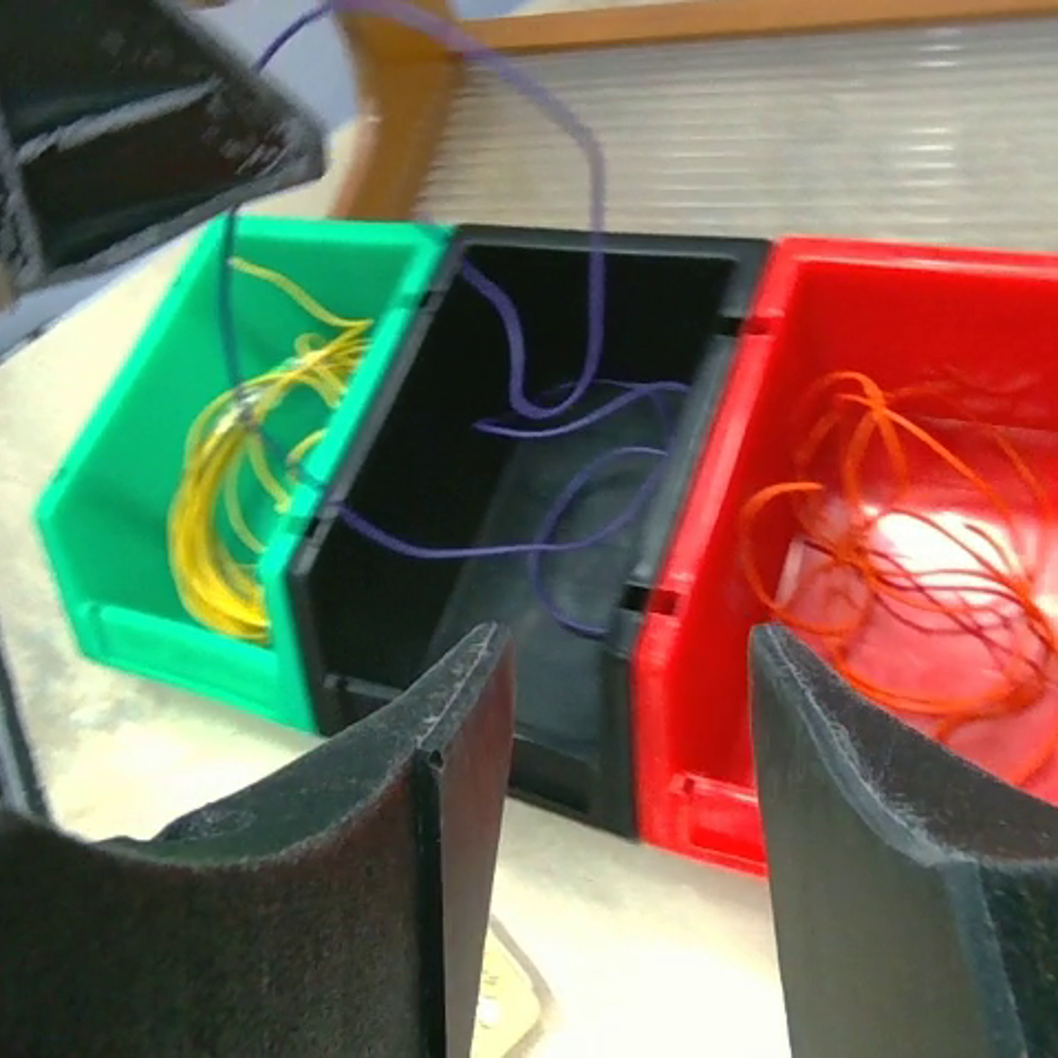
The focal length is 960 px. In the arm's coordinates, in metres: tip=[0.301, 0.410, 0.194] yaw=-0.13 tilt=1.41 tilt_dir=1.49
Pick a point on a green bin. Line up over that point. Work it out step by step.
Green bin: pixel (358, 263)
Spot straight below the gripper: (778, 861)
Offset right in the image: about -0.136 m
Offset up in the image: about 0.212 m
Image right, in the arm's axes = (cos(yaw), sin(yaw)) = (cos(-0.13), sin(-0.13)) = (0.992, -0.130)
Image up, in the arm's axes = (-sin(yaw), cos(yaw)) = (0.130, 0.992)
Move = offset right * image right + offset up * image up = -0.136 * (0.992, -0.130) + 0.212 * (0.130, 0.992) = (-0.107, 0.228) m
New position = tip + move = (0.301, 0.410) + (-0.107, 0.228) = (0.194, 0.638) m
Distance to move = sqrt((-0.107)^2 + 0.228^2) = 0.252 m
Lined up to begin with (within 0.02 m)? 0.252 >= 0.02, so no
